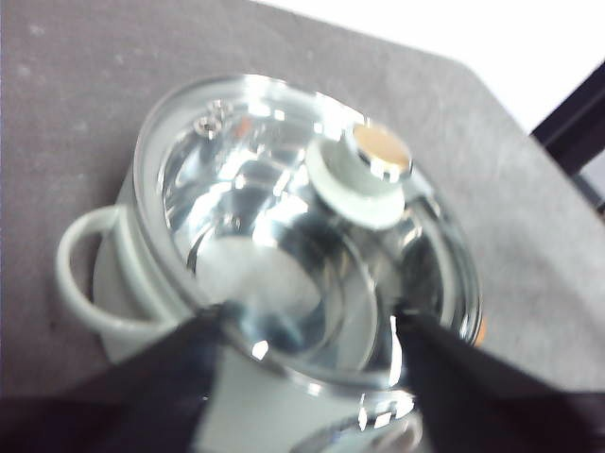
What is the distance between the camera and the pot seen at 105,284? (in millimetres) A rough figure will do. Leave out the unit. 252
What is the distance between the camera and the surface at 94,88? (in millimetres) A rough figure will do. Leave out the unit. 445
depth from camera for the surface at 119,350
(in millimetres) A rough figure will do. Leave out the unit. 252
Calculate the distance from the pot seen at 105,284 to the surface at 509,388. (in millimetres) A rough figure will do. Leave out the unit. 232
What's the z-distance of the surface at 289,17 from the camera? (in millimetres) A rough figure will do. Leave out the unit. 777
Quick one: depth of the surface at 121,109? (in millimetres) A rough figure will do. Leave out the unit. 444
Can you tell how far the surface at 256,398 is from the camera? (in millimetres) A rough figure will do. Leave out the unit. 208
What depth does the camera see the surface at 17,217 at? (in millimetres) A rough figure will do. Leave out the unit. 326
